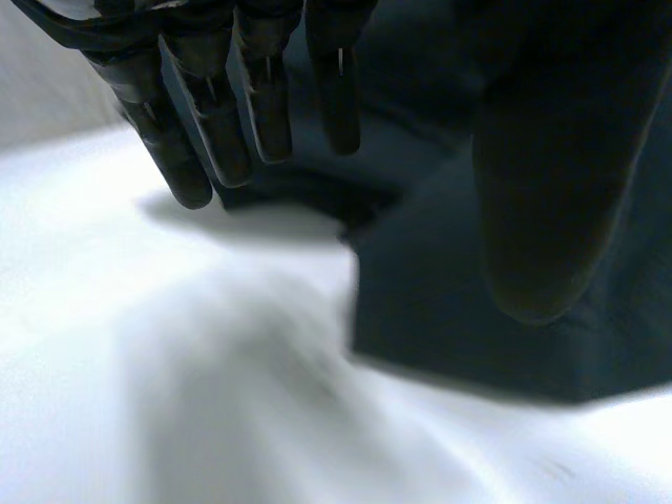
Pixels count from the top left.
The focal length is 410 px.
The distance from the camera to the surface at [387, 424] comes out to 21.1 centimeters.
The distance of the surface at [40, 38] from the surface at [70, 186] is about 31.2 centimeters.
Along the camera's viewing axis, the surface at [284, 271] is 30.0 centimeters out.
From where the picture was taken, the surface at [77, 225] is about 36.3 centimeters away.
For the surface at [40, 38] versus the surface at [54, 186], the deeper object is the surface at [40, 38].
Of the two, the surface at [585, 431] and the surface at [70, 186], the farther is the surface at [70, 186].
